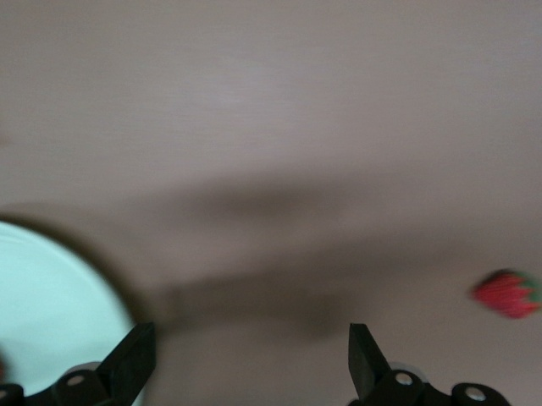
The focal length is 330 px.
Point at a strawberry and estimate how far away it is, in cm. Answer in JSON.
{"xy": [506, 293], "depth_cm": 22.2}
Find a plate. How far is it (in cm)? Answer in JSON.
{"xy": [51, 314], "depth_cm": 21.2}
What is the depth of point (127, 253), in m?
0.213
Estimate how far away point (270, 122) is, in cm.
20.5
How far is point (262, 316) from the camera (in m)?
0.226
